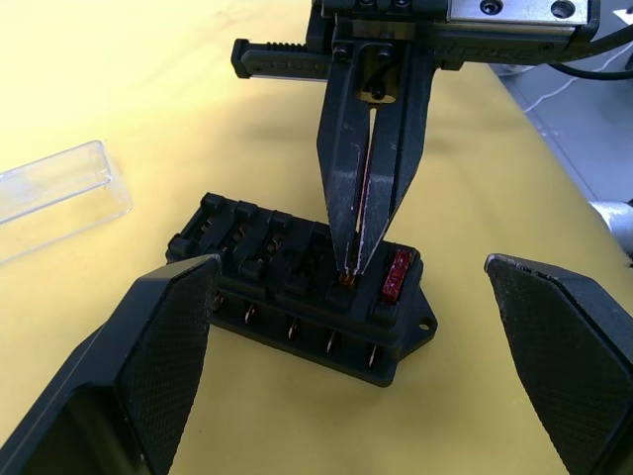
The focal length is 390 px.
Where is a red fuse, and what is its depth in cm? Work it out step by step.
Position in the image: (399, 269)
Edges: (387, 302), (404, 251)
Size in pixels = sqrt((404 - 387)^2 + (302 - 251)^2) = 54 px
Actual size ≈ 1.8 cm
Depth = focal length * actual size / size in pixels = 390 * 1.8 / 54 = 13.0 cm
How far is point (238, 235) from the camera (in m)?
0.152
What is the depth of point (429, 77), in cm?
12.5
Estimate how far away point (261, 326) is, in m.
0.143
